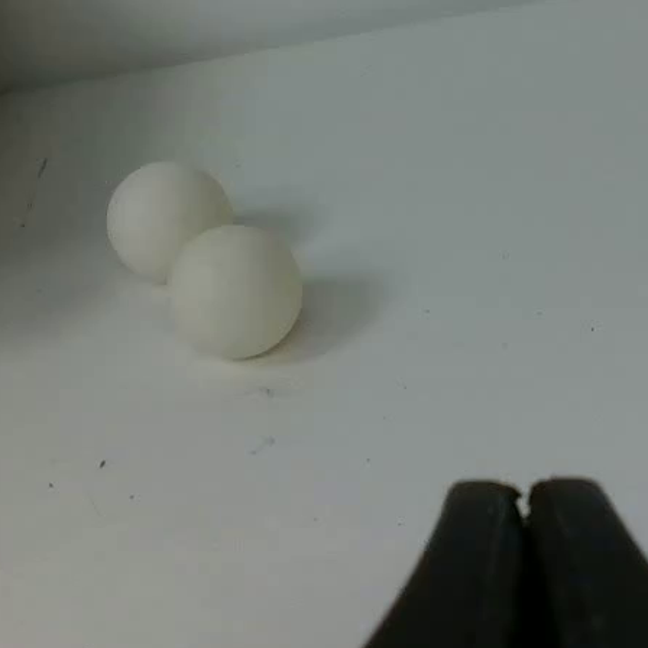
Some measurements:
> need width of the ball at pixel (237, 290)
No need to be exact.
Around 0.04 m.
